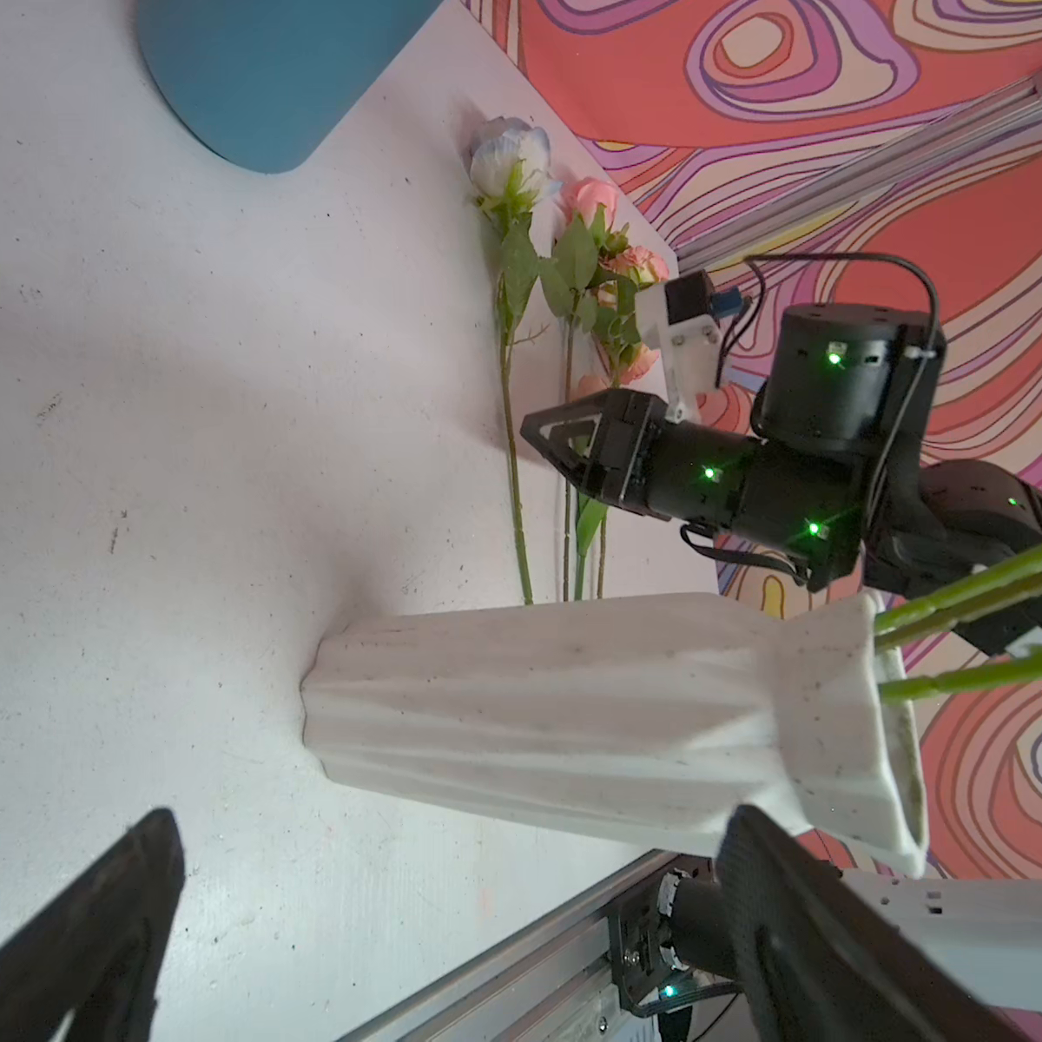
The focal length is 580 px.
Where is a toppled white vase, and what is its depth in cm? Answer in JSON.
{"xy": [617, 718], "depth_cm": 17.8}
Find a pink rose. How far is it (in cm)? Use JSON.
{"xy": [589, 193], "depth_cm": 58.1}
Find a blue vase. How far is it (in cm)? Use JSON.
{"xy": [265, 70], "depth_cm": 26.4}
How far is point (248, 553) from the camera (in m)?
0.283
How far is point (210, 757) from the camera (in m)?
0.254
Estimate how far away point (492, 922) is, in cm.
36.2
